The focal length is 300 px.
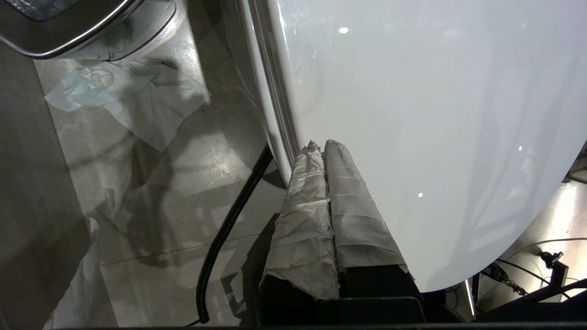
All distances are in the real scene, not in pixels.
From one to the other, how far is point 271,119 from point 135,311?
70.6 cm

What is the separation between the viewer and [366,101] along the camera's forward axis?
0.23m

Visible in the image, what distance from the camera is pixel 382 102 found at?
0.24m

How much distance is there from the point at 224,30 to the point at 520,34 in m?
0.50

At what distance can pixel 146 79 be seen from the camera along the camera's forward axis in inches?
22.84

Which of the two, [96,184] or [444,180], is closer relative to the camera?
[444,180]

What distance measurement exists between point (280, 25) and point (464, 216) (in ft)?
0.83

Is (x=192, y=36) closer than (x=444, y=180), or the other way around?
(x=444, y=180)

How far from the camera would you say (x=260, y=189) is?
707 millimetres

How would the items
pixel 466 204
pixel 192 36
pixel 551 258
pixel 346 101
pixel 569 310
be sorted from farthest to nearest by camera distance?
pixel 551 258 > pixel 192 36 > pixel 569 310 > pixel 466 204 > pixel 346 101

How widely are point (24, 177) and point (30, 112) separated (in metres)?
0.11

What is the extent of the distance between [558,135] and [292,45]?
0.959 feet

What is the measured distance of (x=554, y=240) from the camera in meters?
1.13

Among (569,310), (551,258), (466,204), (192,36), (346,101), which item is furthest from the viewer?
(551,258)

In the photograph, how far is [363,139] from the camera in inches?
9.45

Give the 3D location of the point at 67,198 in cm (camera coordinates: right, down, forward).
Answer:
(-43.0, 5.5, 56.4)

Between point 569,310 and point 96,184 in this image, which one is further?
point 96,184

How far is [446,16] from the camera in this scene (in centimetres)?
23.4

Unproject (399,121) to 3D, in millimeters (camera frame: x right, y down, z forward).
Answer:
(88, -40, 246)

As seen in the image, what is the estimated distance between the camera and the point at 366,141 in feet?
0.79

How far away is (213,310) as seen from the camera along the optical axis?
0.78 m

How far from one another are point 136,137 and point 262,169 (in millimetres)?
268

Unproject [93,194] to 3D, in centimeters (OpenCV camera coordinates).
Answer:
(-41.2, 5.2, 61.2)
